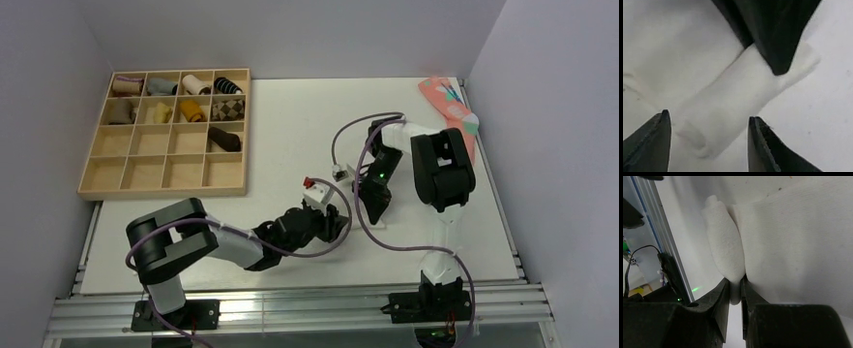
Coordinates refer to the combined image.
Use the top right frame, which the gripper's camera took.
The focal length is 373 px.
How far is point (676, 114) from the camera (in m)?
0.214
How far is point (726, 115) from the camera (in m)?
0.214
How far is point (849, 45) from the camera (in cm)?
28.6
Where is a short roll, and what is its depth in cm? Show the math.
Position in the image: (739, 94)
Edge pixels: (724, 70), (760, 110)
Span in pixels = √((760 - 724)² + (110 - 70)²) = 54 px
True span ≈ 3.2 cm
Distance = focal length × true span / span in pixels = 373 × 3.2 / 54 = 22.1 cm
